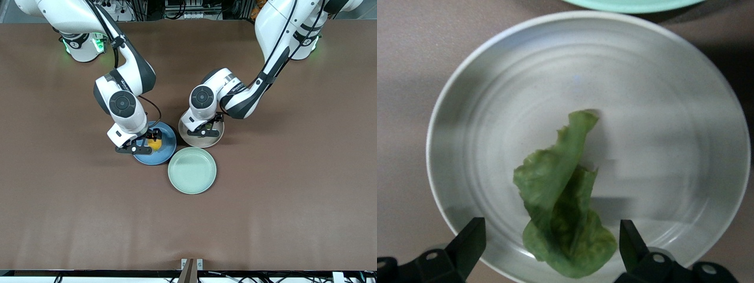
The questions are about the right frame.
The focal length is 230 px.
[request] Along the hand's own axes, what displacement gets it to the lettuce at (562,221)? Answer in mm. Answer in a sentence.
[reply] The move that takes the tool tip to the lettuce at (562,221), in its own frame, is 8 mm to the right, 17 mm up and 23 mm back.
